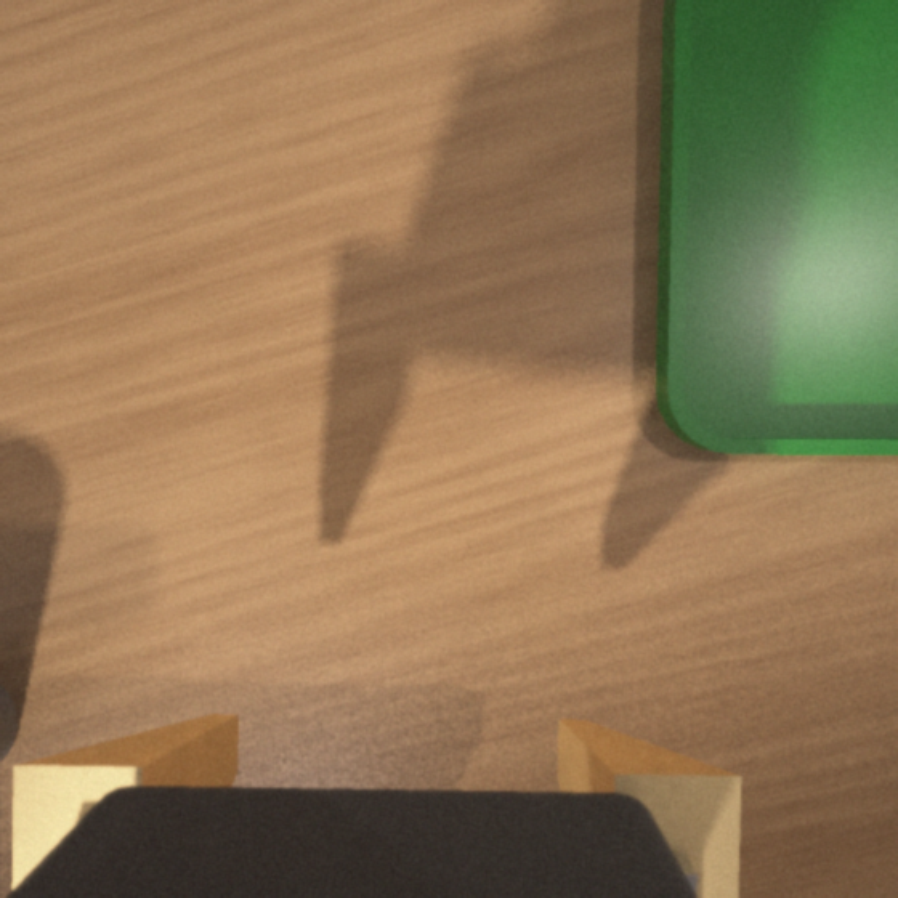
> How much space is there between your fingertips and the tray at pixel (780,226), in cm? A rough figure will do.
approximately 18 cm
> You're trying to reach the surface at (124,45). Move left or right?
left
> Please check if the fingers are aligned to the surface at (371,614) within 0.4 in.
no
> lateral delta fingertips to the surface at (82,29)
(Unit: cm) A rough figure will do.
10 cm to the left
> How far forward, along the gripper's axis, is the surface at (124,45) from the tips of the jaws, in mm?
approximately 39 mm
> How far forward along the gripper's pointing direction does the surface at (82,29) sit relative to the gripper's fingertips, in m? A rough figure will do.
approximately 0.04 m
